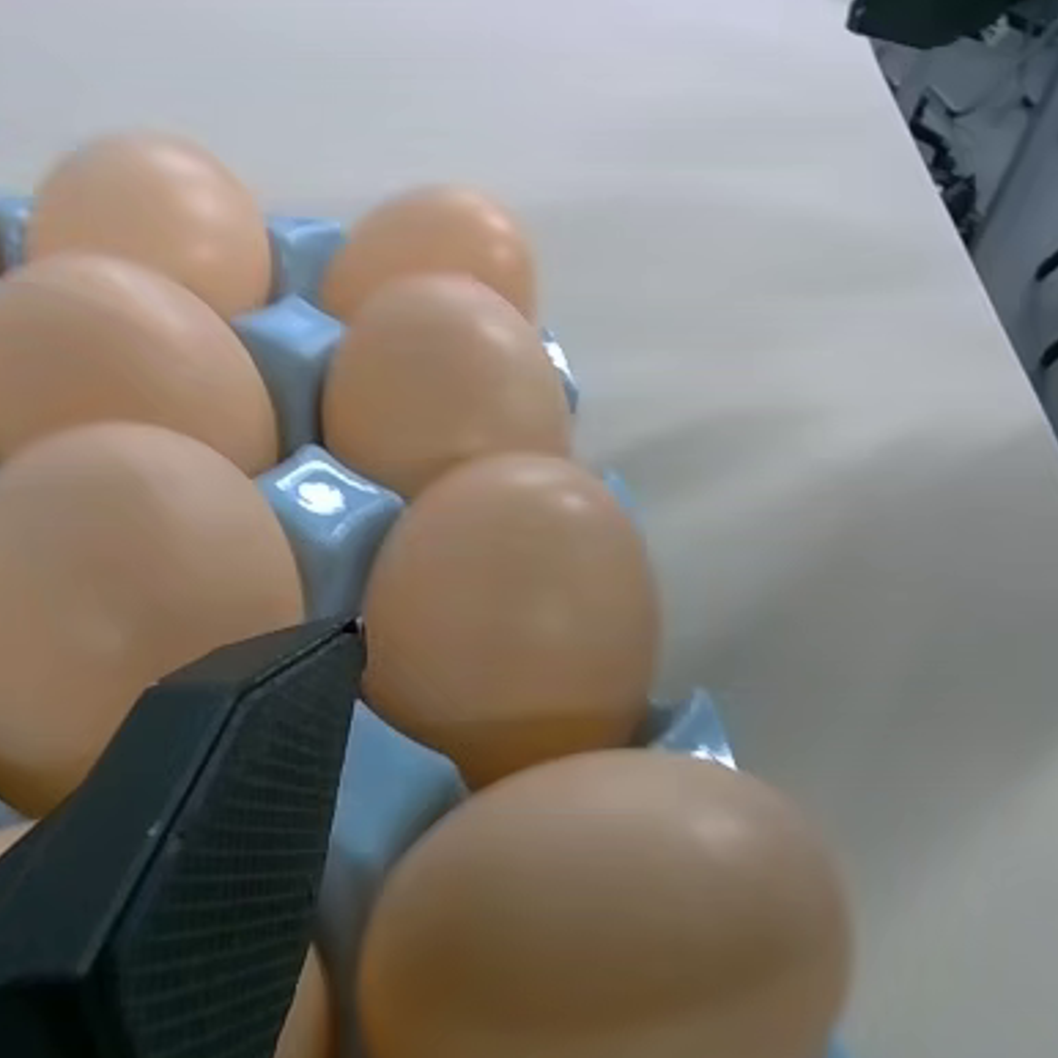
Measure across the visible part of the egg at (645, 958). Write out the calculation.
True span ≈ 4.7 cm
Edges: (358, 1000), (847, 930)
Span in pixels = sqrt((847 - 358)^2 + (1000 - 930)^2) = 494 px
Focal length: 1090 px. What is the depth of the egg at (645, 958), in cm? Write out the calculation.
Distance = focal length * true span / span in pixels = 1090 * 4.7 / 494 = 10.4 cm
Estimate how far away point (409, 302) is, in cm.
17.9
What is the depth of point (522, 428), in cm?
17.4
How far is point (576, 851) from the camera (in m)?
0.100
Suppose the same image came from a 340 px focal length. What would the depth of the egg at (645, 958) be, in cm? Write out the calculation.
Distance = focal length * true span / span in pixels = 340 * 4.7 / 494 = 3.2 cm
